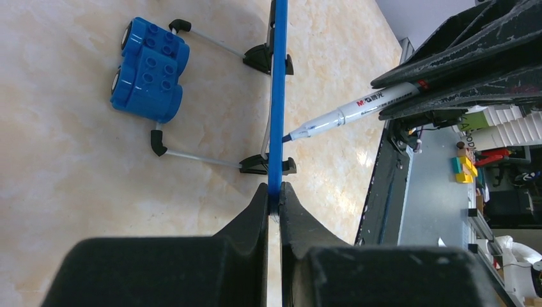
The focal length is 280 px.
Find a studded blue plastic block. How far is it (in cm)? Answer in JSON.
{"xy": [147, 91], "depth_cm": 23.4}
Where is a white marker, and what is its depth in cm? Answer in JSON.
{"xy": [392, 95], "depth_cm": 14.2}
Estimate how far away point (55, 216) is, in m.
0.210
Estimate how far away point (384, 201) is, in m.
0.546
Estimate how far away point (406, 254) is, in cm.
3.4
